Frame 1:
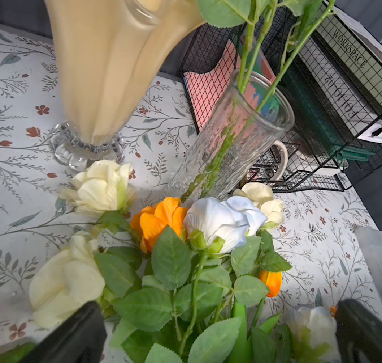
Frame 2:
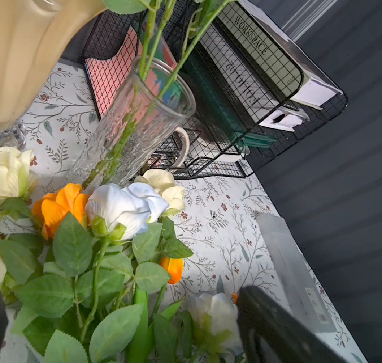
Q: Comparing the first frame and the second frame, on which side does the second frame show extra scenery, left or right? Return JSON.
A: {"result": "right"}
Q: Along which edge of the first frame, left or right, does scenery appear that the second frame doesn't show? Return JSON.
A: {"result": "left"}
